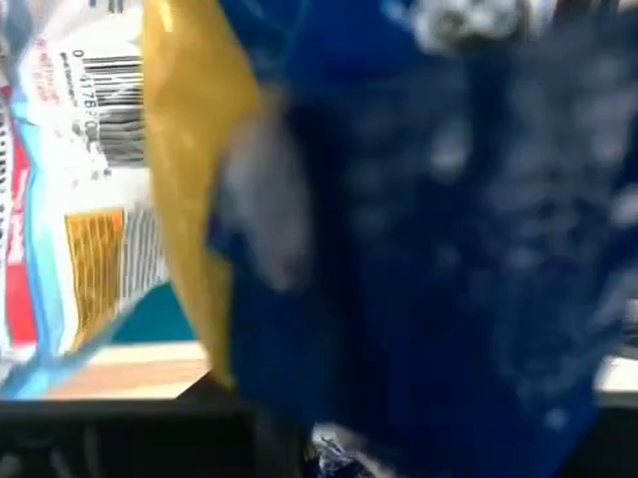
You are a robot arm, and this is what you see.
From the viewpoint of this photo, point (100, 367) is 9 inches away.
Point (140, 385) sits 9 inches from the camera.
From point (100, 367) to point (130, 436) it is 8 inches.
